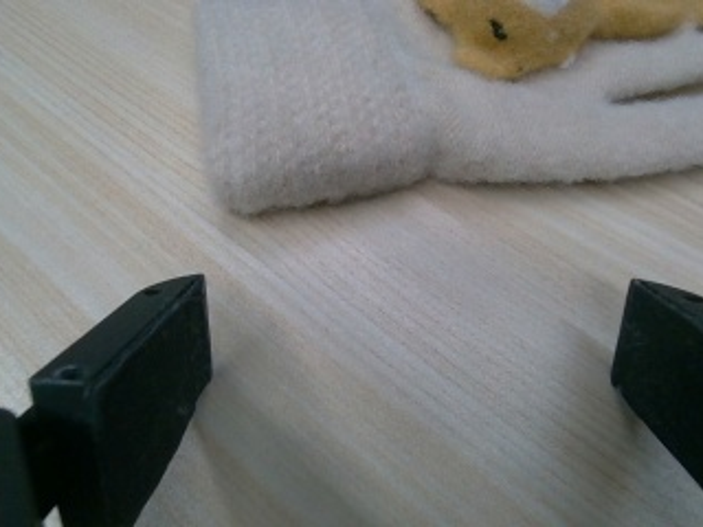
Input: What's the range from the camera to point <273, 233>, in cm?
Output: 11.9 centimetres.
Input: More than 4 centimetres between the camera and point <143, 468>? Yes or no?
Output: Yes.
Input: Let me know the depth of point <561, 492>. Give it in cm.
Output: 8.9 centimetres.
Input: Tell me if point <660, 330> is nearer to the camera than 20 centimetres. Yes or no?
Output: Yes.
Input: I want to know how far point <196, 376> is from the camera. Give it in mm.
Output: 84 millimetres.
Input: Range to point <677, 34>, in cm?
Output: 13.6 centimetres.
